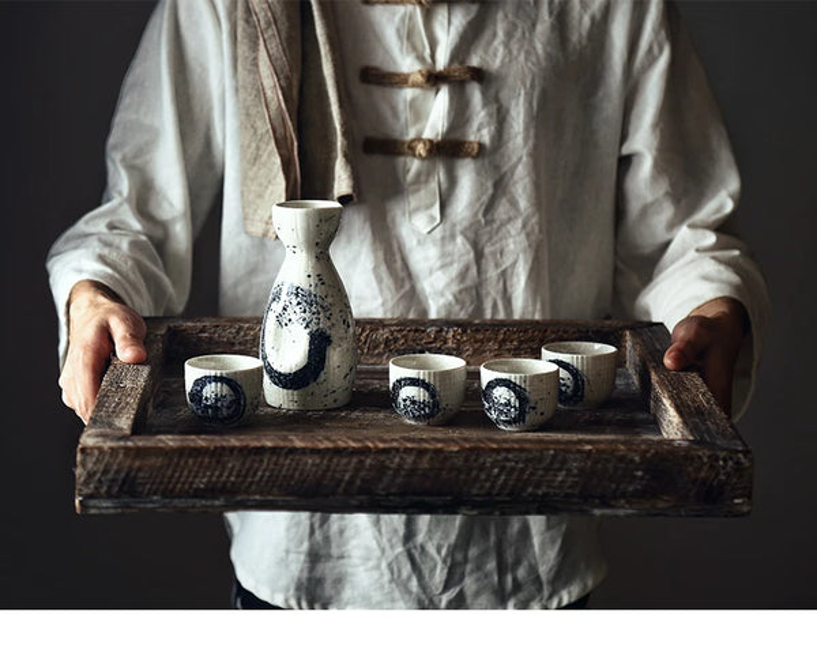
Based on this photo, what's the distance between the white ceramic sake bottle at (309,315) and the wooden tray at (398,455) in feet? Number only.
0.6
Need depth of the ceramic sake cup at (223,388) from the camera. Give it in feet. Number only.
4.4
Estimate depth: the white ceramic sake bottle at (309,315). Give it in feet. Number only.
4.6
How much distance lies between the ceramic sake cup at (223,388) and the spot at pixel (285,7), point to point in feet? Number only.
1.4
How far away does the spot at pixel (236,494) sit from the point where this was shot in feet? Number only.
4.1
